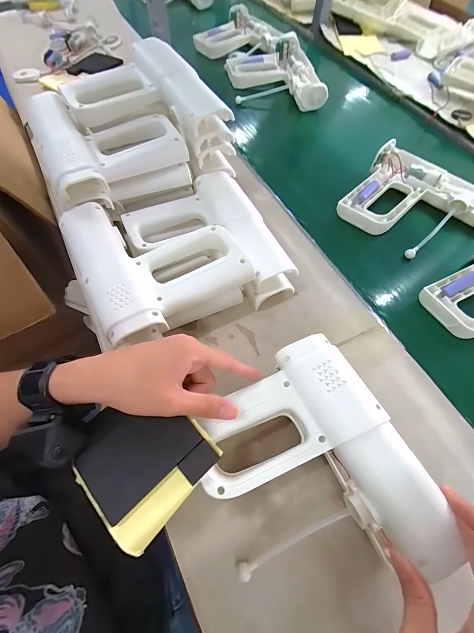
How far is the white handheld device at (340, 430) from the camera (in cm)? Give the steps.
Edge pixels: (276, 354), (447, 577)
Actual size ≈ 26.6 cm
Apparent size = √((447 - 276)² + (577 - 354)²) = 281 px
Focal length ≈ 290 px
Distance = focal length × actual size / apparent size = 290 × 26.6 / 281 = 27.5 cm
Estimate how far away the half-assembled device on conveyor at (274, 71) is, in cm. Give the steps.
Edge pixels: (232, 86), (327, 86)
Actual size ≈ 21.6 cm
Apparent size = 327 - 232 = 95 px
Distance = focal length × actual size / apparent size = 290 × 21.6 / 95 = 65.9 cm
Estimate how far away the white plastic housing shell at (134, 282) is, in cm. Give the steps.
Edge pixels: (88, 313), (247, 257)
Actual size ≈ 20.7 cm
Apparent size = √((247 - 88)² + (313 - 257)²) = 169 px
Distance = focal length × actual size / apparent size = 290 × 20.7 / 169 = 35.5 cm
